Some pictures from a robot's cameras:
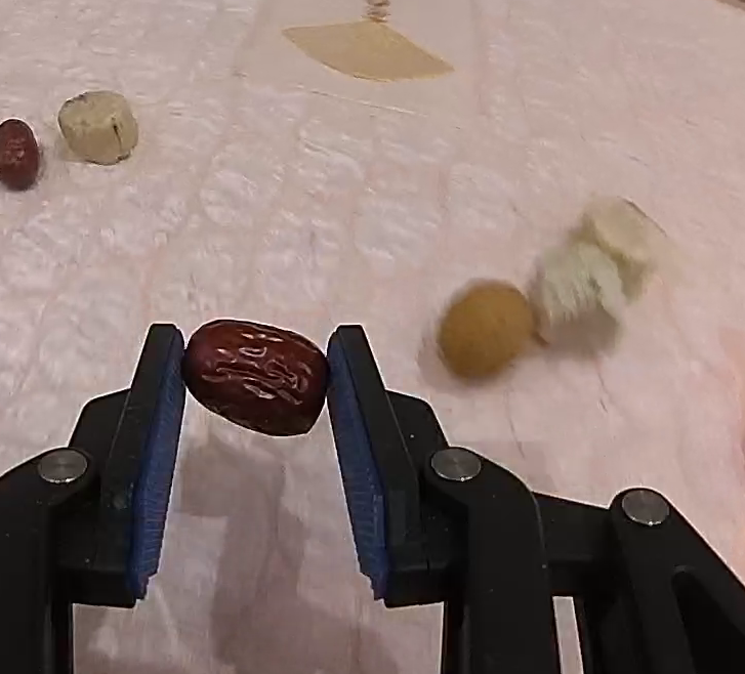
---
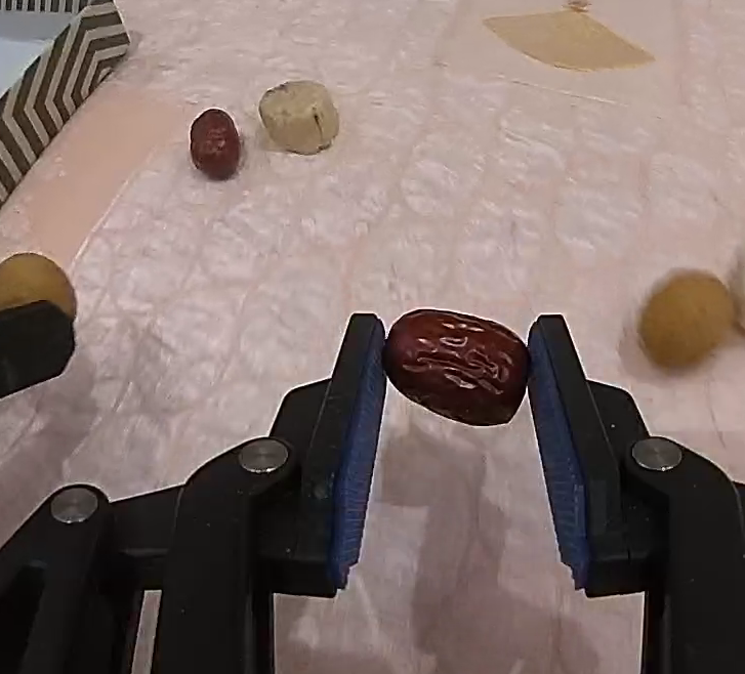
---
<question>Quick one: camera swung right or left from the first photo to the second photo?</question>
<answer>left</answer>
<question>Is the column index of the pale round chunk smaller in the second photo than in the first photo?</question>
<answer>no</answer>
